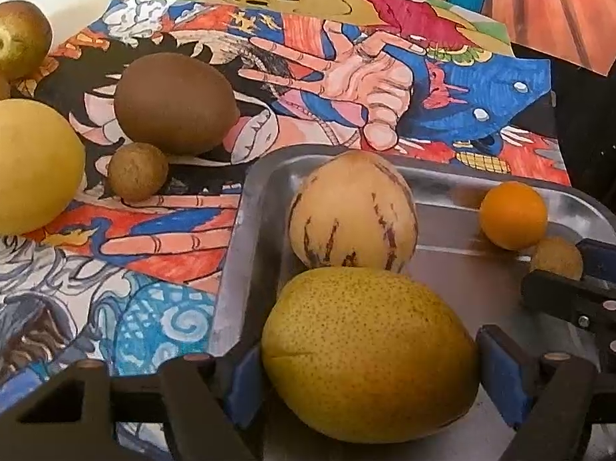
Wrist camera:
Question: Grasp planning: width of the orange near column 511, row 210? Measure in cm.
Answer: 3.3 centimetres, roughly.

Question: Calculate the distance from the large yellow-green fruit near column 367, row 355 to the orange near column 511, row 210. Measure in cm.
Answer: My estimate is 13.0 centimetres.

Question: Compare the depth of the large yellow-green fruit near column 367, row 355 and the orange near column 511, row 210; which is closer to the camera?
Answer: The large yellow-green fruit is in front.

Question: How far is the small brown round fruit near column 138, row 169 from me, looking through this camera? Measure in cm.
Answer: Depth: 19.6 centimetres.

